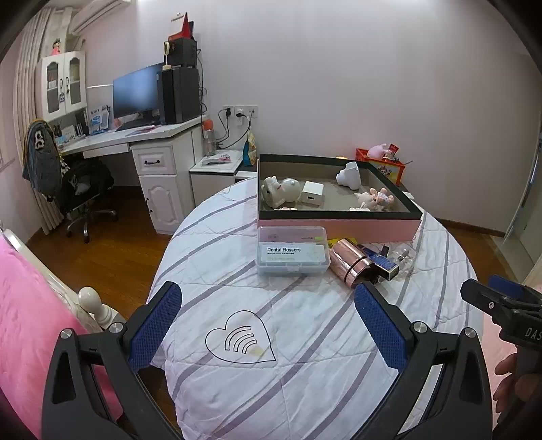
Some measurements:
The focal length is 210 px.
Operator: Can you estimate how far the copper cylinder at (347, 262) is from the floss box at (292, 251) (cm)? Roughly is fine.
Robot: 7
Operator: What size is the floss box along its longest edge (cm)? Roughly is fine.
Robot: 9
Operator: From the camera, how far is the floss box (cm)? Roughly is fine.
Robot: 24
